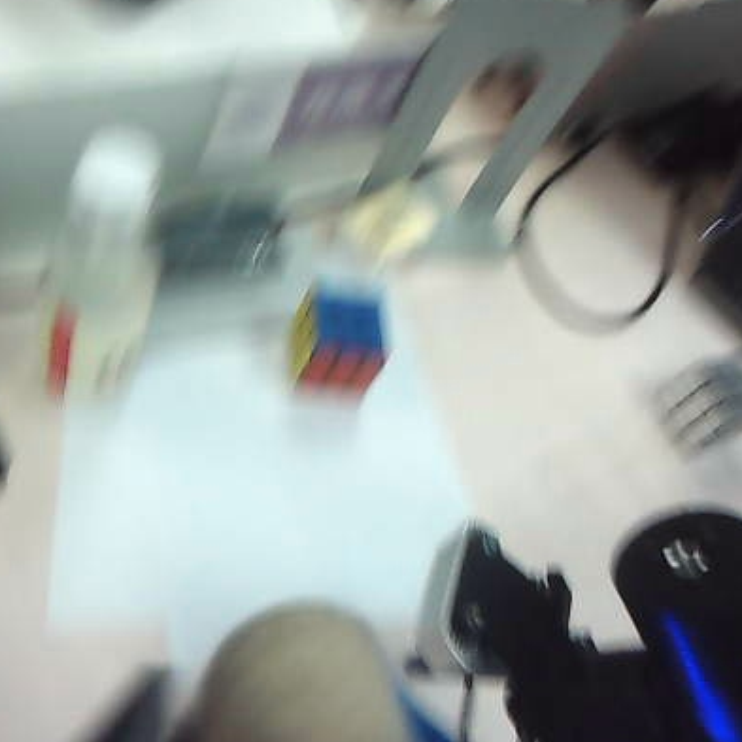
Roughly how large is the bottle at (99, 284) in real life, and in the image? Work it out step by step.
Physical size ≈ 17.8 cm
Edge pixels: (77, 396), (130, 129)
Size in the image = √((130 - 77)² + (396 - 129)²) = 272 px
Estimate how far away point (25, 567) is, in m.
0.516
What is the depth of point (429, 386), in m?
0.690
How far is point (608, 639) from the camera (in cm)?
61.7
